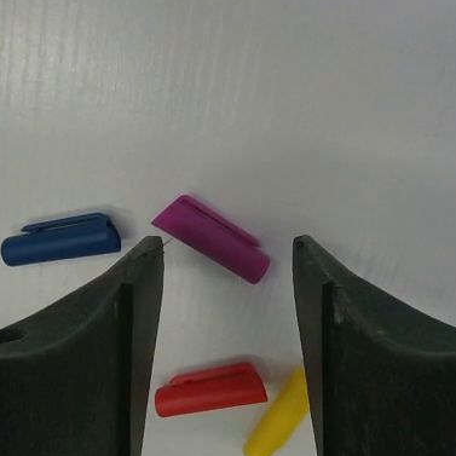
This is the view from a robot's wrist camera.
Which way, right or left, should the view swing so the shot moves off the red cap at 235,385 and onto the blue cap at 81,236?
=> Left
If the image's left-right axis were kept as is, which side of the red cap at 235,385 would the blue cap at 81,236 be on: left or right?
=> Left
